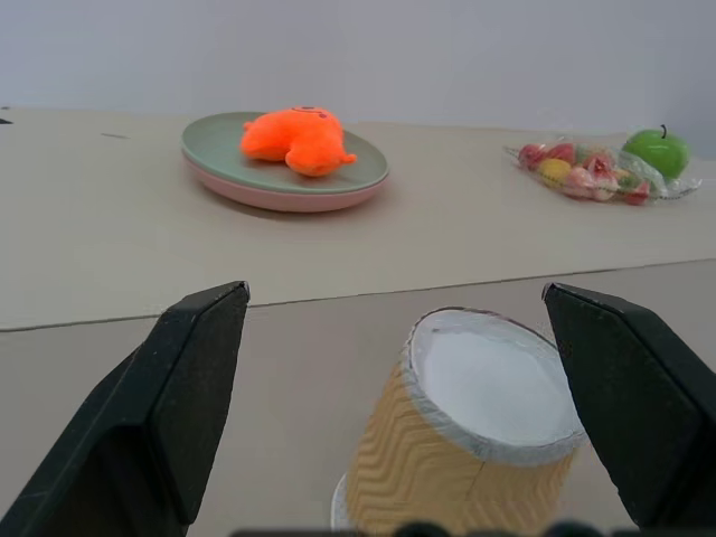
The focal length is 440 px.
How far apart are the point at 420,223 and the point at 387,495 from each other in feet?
0.932

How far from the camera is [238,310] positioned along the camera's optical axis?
0.310 feet

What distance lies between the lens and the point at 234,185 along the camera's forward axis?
342mm

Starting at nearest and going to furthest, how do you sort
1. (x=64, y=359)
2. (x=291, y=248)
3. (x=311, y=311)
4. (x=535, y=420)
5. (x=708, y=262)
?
(x=535, y=420) → (x=64, y=359) → (x=311, y=311) → (x=291, y=248) → (x=708, y=262)

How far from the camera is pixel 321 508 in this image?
0.165 metres

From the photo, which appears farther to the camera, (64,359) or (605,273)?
(605,273)

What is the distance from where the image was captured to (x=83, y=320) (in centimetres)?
23.2

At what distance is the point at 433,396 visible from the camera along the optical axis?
0.114 m

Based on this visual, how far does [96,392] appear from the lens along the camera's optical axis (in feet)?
0.203

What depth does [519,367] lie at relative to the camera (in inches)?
4.90

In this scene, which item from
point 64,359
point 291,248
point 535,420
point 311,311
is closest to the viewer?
point 535,420

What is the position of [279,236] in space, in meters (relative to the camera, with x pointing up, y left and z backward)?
(0.026, 0.060, -0.336)

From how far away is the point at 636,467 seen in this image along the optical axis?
0.070 m

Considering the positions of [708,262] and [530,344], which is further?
[708,262]

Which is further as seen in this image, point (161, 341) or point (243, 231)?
point (243, 231)

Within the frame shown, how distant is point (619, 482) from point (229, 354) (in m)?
0.074

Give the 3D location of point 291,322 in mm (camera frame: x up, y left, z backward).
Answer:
(-30, 39, -256)

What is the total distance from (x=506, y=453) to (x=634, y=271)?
338 millimetres

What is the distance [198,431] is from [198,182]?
357mm

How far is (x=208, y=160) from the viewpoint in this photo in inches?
15.71

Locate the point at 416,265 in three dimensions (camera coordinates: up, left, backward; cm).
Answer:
(0.3, -4.4, -33.1)

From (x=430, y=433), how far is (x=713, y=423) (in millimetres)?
68

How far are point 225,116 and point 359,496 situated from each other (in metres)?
0.406
